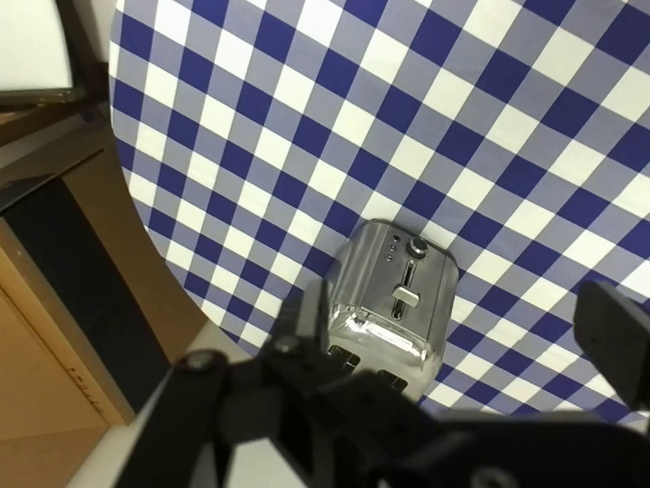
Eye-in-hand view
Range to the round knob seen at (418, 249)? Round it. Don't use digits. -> Sixty-two centimetres.
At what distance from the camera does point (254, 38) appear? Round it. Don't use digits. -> Fifty-nine centimetres.
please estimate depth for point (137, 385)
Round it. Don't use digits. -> One hundred twenty-two centimetres.
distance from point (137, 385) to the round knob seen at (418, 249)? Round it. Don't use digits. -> Eighty-nine centimetres.
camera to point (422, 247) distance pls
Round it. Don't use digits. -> Sixty-three centimetres.
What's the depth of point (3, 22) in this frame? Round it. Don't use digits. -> Ninety-two centimetres.
